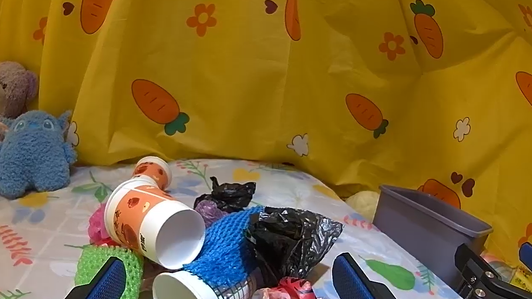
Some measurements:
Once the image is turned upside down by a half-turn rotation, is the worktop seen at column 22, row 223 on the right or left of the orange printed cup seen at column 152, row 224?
right
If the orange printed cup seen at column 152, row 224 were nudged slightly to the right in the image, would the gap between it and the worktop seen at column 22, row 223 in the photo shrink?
no
